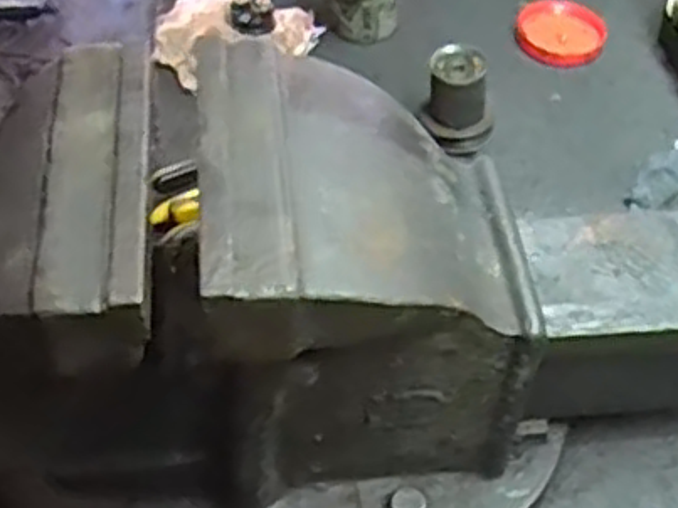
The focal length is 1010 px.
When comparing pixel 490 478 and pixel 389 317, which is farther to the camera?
pixel 490 478

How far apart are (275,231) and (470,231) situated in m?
0.147

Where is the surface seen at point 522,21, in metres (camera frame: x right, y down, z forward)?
(0.190, -0.241, 1.040)

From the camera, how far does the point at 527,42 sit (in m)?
1.023

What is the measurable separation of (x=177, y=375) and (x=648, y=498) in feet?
1.125

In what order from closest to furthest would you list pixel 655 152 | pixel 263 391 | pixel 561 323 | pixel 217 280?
pixel 217 280 → pixel 263 391 → pixel 561 323 → pixel 655 152

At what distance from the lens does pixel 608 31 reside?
3.390 feet

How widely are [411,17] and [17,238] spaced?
2.177 feet

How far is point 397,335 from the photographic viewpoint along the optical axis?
0.536 meters

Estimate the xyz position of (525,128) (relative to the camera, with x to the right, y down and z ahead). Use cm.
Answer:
(17.7, -11.8, 94.7)

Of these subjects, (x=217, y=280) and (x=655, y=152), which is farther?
(x=655, y=152)

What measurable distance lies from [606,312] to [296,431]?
0.672 ft

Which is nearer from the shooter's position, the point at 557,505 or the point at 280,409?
the point at 280,409

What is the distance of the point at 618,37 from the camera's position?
102.8 centimetres

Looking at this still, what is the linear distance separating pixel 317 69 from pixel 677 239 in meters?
0.263

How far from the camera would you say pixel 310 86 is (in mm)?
584

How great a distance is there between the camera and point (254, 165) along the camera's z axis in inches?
20.94

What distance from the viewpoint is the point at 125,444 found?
0.635m

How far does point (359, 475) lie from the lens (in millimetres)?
658

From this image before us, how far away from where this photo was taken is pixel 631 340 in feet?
2.029

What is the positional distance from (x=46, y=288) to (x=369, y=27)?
2.057 ft

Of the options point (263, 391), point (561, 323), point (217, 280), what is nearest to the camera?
point (217, 280)

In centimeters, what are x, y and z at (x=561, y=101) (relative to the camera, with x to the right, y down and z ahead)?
(21.6, -14.8, 97.4)
